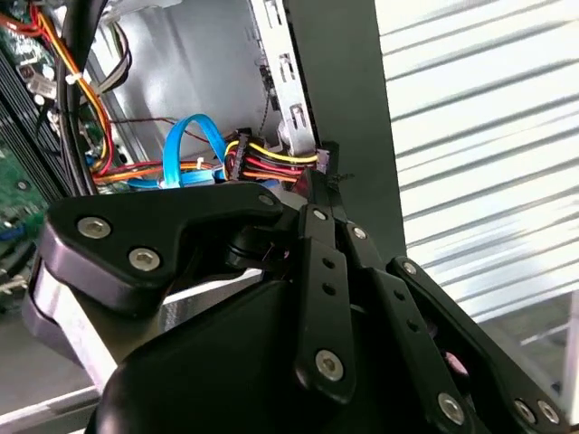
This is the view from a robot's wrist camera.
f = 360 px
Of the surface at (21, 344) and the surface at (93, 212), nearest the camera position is the surface at (93, 212).
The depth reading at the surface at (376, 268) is 11.3 cm.
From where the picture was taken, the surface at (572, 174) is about 41.8 cm away.
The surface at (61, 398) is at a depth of 22.4 cm.
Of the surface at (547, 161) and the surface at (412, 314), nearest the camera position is the surface at (412, 314).
